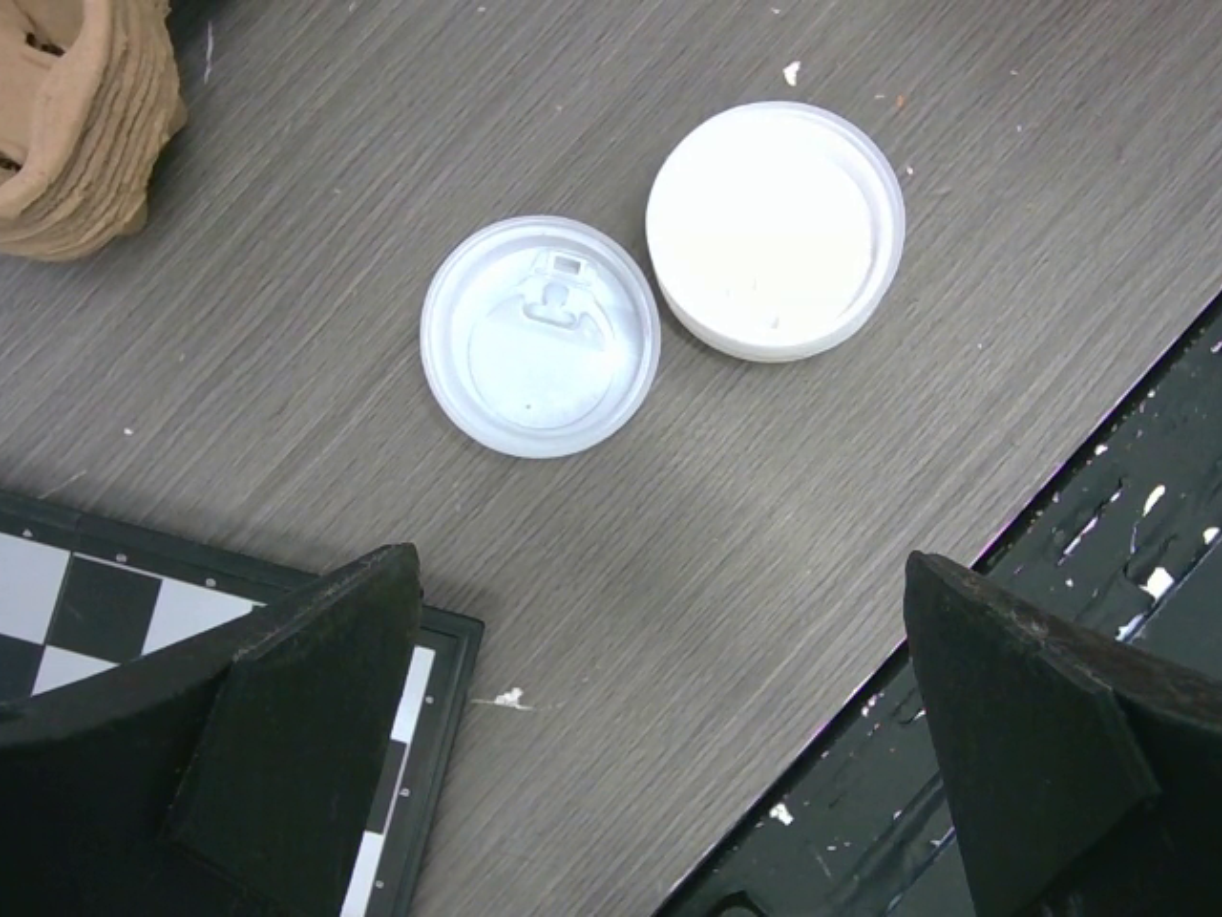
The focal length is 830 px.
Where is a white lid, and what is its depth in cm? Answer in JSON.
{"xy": [541, 335], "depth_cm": 32.8}
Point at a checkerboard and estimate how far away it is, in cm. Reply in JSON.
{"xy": [14, 606], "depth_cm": 30.7}
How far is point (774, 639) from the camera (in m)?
0.331
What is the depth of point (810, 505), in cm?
33.3
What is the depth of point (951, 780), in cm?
12.5
